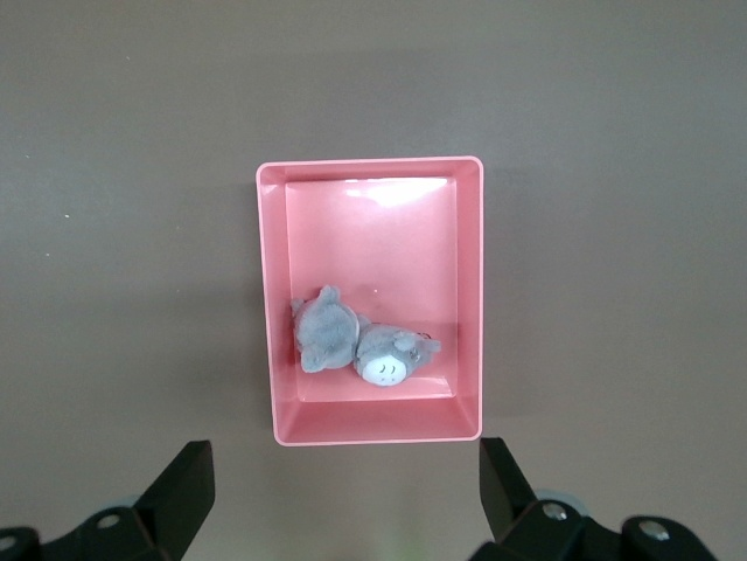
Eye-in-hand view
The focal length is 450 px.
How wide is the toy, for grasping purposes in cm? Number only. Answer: 8.4
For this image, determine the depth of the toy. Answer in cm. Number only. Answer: 54.8
